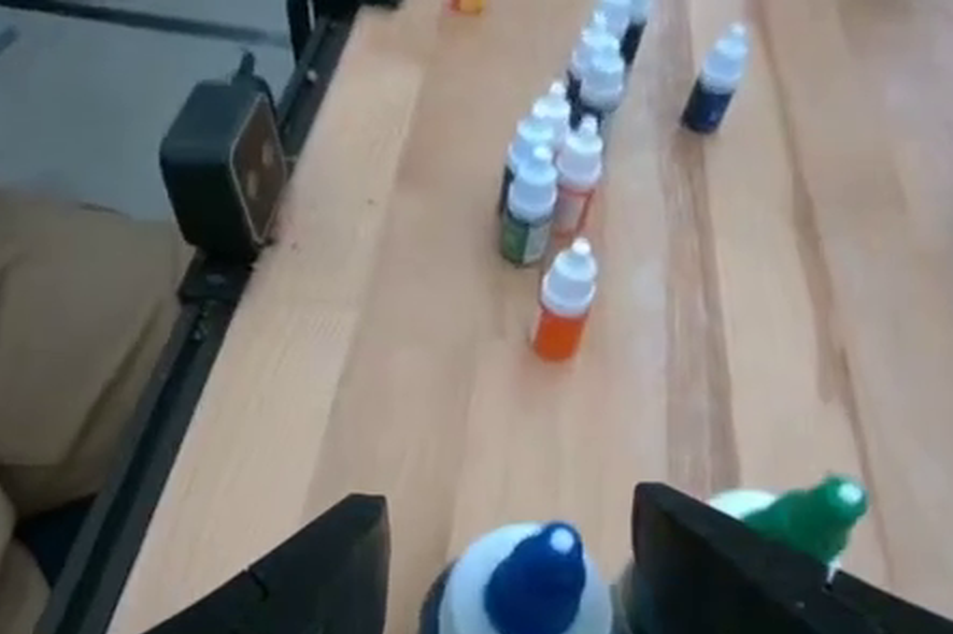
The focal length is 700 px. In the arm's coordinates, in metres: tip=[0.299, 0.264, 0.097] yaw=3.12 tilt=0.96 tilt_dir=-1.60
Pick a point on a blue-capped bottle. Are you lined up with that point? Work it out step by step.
Blue-capped bottle: pixel (517, 615)
Where the gripper would land if lowered straight down: (508, 532)
Offset right in the image ≈ 0.000 m
Offset up in the image ≈ -0.016 m
Image right, in the arm's axes = (cos(yaw), sin(yaw)) = (cos(3.12), sin(3.12)) = (-1.000, 0.022)
Image up, in the arm's axes = (-sin(yaw), cos(yaw)) = (-0.022, -1.000)
Move = offset right × image right + offset up × image up = 0.000 × (-1.000, 0.022) + (-0.016) × (-0.022, -1.000) = (0.000, 0.016) m
Goal = tip + move = (0.299, 0.264) + (0.000, 0.016) = (0.299, 0.280) m
Distance to move = √(0.000² + 0.016²) = 0.016 m
Lined up (within 0.02 m)? 0.016 < 0.02, so yes
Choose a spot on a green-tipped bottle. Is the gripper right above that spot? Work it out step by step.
Green-tipped bottle: pixel (809, 519)
Where the gripper would land if lowered straight down: (508, 532)
Offset right in the image ≈ 0.042 m
Offset up in the image ≈ -0.005 m
Image right, in the arm's axes = (cos(yaw), sin(yaw)) = (cos(3.12), sin(3.12)) = (-1.000, 0.022)
Image up, in the arm's axes = (-sin(yaw), cos(yaw)) = (-0.022, -1.000)
Move = offset right × image right + offset up × image up = 0.042 × (-1.000, 0.022) + (-0.005) × (-0.022, -1.000) = (-0.042, 0.006) m
Goal = tip + move = (0.299, 0.264) + (-0.042, 0.006) = (0.257, 0.270) m
Distance to move = √((-0.042)² + 0.006²) = 0.042 m
Lined up (within 0.02 m)? 0.042 ≥ 0.02, so no
